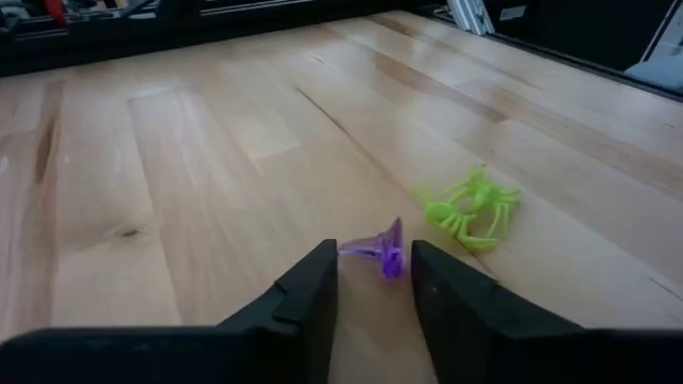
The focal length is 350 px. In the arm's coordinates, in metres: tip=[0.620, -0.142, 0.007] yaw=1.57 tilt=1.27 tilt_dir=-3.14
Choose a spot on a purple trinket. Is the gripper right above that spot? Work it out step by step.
Purple trinket: at (380, 252)
Going straight down, the gripper lands at: (376, 261)
Gap right in the picture: about 0.002 m
Gap up in the picture: about 0.004 m
Picture right, in the arm's axes = (cos(yaw), sin(yaw)) = (cos(1.57), sin(1.57)) = (0.001, 1.000)
Picture up, in the arm's axes = (-sin(yaw), cos(yaw)) = (-1.000, 0.001)
Move = gap right * picture right + gap up * picture up = 0.002 * (0.001, 1.000) + 0.004 * (-1.000, 0.001) = (-0.004, 0.002) m
Goal = tip + move = (0.620, -0.142) + (-0.004, 0.002) = (0.616, -0.140) m
Length of the move = sqrt((-0.004)^2 + 0.002^2) = 0.004 m
Lined up (within 0.02 m)? 0.004 < 0.02, so yes
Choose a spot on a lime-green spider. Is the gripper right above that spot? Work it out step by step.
Lime-green spider: at (483, 194)
Going straight down, the gripper lands at: (376, 261)
Gap right in the picture: about 0.042 m
Gap up in the picture: about 0.025 m
Picture right, in the arm's axes = (cos(yaw), sin(yaw)) = (cos(1.57), sin(1.57)) = (0.001, 1.000)
Picture up, in the arm's axes = (-sin(yaw), cos(yaw)) = (-1.000, 0.001)
Move = gap right * picture right + gap up * picture up = 0.042 * (0.001, 1.000) + 0.025 * (-1.000, 0.001) = (-0.025, 0.042) m
Goal = tip + move = (0.620, -0.142) + (-0.025, 0.042) = (0.595, -0.100) m
Length of the move = sqrt((-0.025)^2 + 0.042^2) = 0.049 m
Lined up (within 0.02 m)? 0.049 >= 0.02, so no
